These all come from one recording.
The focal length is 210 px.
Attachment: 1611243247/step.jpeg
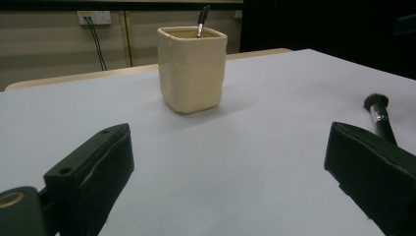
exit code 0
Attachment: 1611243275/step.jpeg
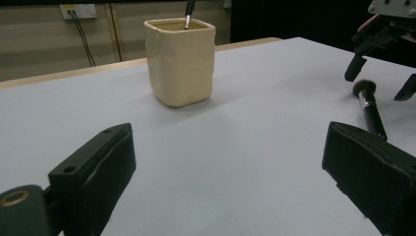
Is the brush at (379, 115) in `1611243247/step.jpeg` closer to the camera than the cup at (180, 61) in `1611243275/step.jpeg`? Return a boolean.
false
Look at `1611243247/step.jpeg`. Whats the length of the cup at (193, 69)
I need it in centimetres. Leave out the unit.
13.4
